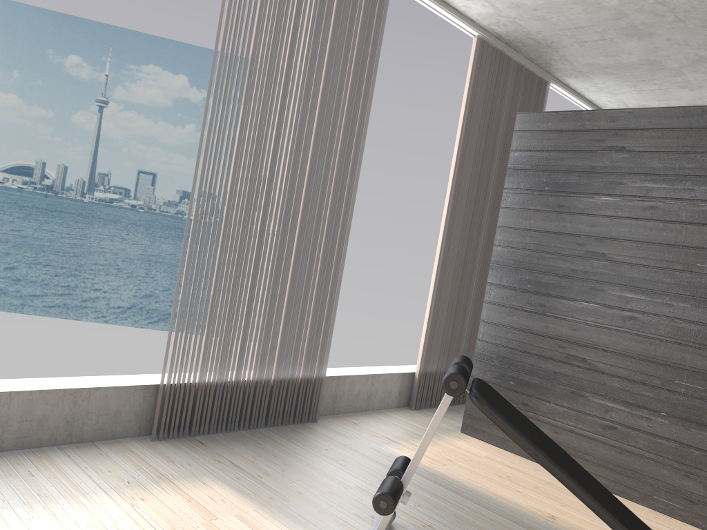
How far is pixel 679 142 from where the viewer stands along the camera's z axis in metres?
3.30

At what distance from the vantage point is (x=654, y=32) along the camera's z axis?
12.8ft

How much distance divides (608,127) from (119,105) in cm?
3067

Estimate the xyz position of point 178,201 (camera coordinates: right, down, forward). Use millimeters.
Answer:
(-8990, -3281, 31451)

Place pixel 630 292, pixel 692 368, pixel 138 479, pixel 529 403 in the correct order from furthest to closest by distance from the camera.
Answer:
pixel 529 403 → pixel 630 292 → pixel 692 368 → pixel 138 479

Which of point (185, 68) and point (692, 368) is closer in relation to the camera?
point (692, 368)

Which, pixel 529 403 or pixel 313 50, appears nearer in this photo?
pixel 313 50

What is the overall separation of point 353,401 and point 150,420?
4.76 feet

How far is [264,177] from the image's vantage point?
10.6 ft

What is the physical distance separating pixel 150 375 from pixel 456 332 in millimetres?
2376

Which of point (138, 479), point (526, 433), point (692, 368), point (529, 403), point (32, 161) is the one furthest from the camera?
point (32, 161)

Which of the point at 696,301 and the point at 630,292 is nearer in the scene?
the point at 696,301

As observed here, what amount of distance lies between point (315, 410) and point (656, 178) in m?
2.38

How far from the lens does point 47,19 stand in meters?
29.3

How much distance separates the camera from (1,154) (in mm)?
29191

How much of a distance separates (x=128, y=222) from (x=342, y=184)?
29572 mm

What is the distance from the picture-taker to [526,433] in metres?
2.04

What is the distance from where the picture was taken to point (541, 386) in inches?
146

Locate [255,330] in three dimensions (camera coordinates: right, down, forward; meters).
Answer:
(-0.53, 0.36, 3.35)

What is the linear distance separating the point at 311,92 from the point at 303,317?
1281 millimetres

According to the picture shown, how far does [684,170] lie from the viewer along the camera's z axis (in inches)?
128

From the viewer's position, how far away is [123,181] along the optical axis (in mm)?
30710

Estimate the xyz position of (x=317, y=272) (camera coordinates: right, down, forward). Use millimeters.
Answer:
(-211, 47, 3639)
